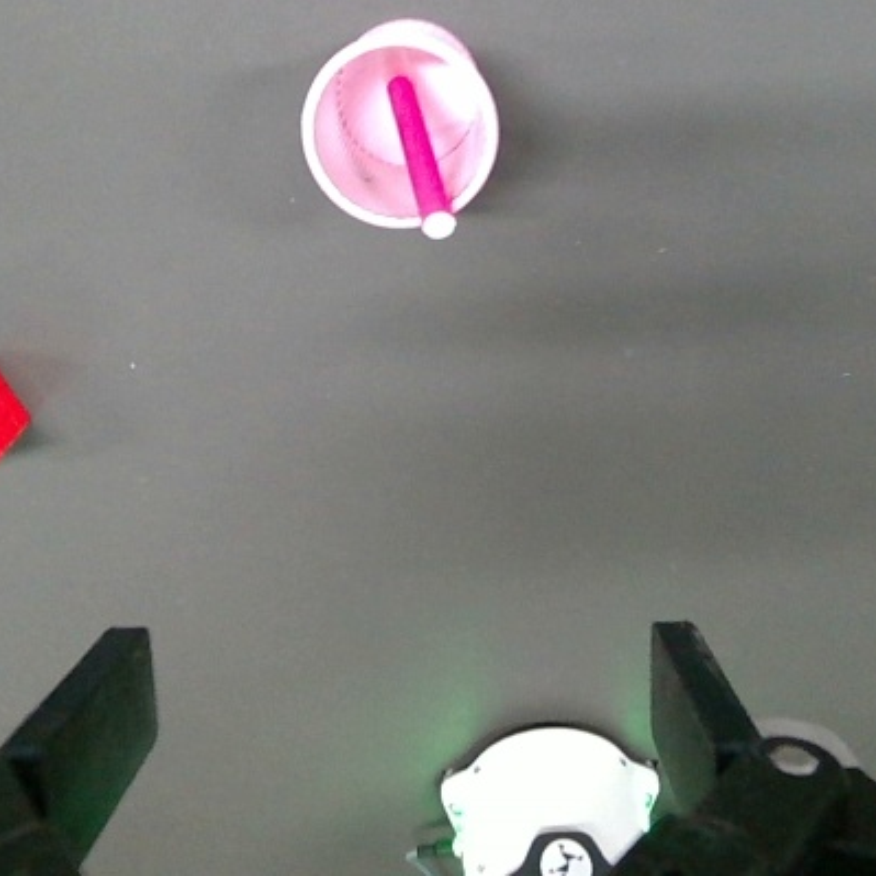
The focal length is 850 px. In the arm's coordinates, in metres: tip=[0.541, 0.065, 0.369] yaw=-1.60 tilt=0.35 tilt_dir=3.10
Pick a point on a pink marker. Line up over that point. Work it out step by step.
Pink marker: pixel (435, 211)
Going straight down, the gripper lands at: (442, 195)
Gap right in the image ≈ 0.000 m
Gap up in the image ≈ 0.021 m
Image right, in the arm's axes = (cos(yaw), sin(yaw)) = (cos(-1.60), sin(-1.60)) = (-0.029, -1.000)
Image up, in the arm's axes = (-sin(yaw), cos(yaw)) = (1.000, -0.029)
Move = gap right · image right + gap up · image up = 0.000 · (-0.029, -1.000) + 0.021 · (1.000, -0.029) = (0.021, -0.001) m
Target = tip + move = (0.541, 0.065) + (0.021, -0.001) = (0.562, 0.064) m
Length of the move = √(0.021² + (-0.001)²) = 0.021 m
Lined up to begin with (within 0.02 m)? 0.021 ≥ 0.02, so no
